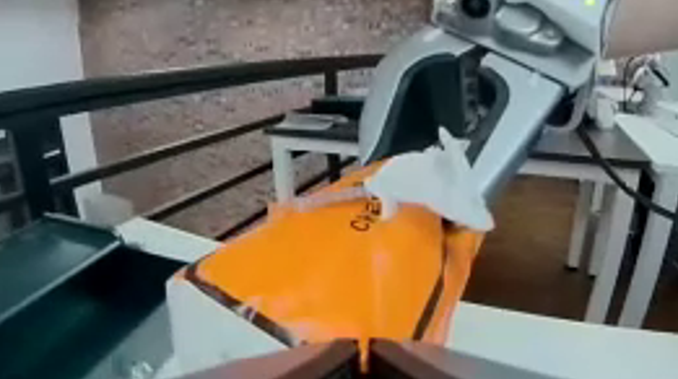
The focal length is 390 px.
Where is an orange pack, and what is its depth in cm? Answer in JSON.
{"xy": [318, 273], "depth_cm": 11.8}
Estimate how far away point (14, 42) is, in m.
4.33
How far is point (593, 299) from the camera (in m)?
1.08
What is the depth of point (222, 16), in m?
4.10
